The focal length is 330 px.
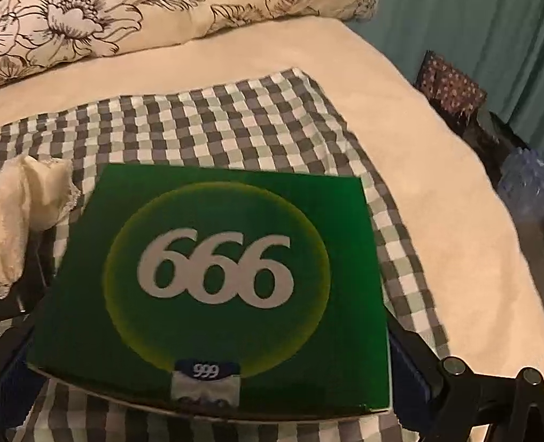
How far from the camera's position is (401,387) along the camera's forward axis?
81 mm

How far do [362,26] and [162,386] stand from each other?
138.5 cm

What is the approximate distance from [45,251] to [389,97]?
309 millimetres

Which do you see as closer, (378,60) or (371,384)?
(371,384)

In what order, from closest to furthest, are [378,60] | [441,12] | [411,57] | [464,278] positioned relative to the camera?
[464,278] → [378,60] → [441,12] → [411,57]

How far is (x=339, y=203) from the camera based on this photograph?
10.2cm

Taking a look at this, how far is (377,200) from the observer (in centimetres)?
19.2

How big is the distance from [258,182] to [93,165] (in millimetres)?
144

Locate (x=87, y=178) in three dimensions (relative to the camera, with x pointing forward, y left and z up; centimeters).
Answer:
(18.5, 11.6, 2.6)

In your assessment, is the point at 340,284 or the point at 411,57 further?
the point at 411,57

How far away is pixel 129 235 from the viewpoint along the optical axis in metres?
0.09

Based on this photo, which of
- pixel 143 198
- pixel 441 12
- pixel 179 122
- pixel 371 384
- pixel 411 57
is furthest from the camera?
pixel 411 57

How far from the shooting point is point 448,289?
17.5cm

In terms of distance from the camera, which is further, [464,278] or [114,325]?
[464,278]

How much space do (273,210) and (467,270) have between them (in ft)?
0.52

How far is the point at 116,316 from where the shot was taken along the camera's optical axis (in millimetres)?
74

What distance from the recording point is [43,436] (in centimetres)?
10.2

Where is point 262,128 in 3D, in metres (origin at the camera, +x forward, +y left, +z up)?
(0.226, 0.006, 0.064)

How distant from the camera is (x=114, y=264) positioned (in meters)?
0.08

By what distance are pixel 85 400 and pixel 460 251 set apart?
9.04 inches

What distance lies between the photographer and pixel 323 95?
0.802 feet

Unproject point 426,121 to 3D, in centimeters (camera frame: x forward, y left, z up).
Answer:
(27.5, -14.7, 8.8)

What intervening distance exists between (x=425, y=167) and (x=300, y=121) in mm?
104
